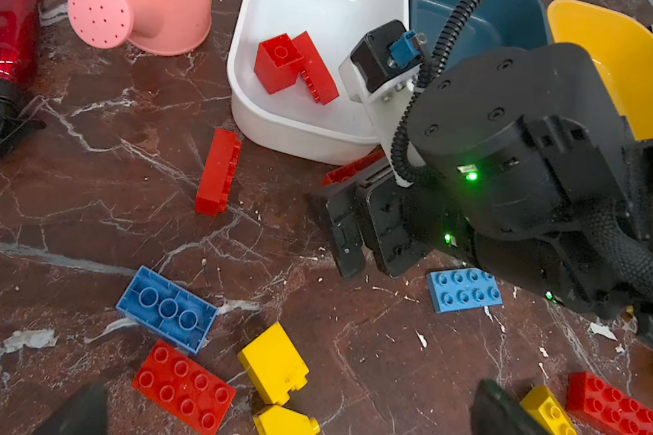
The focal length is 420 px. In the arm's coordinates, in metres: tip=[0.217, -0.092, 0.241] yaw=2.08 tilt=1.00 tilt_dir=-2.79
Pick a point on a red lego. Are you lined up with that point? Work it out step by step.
Red lego: at (618, 415)
Where the gripper would land, going straight down: (209, 419)
Error right in the picture ≈ 0.328 m
Error up in the picture ≈ -0.002 m
Picture right, in the arm's axes = (cos(yaw), sin(yaw)) = (cos(2.08), sin(2.08)) = (-0.487, 0.873)
Picture up, in the arm's axes = (-sin(yaw), cos(yaw)) = (-0.873, -0.487)
Move = error right * picture right + error up * picture up = 0.328 * (-0.487, 0.873) + (-0.002) * (-0.873, -0.487) = (-0.158, 0.287) m
Target = tip + move = (0.217, -0.092) + (-0.158, 0.287) = (0.059, 0.195) m
Length of the move = sqrt((-0.158)^2 + 0.287^2) = 0.328 m
Lined up (within 0.02 m)? 0.328 >= 0.02, so no
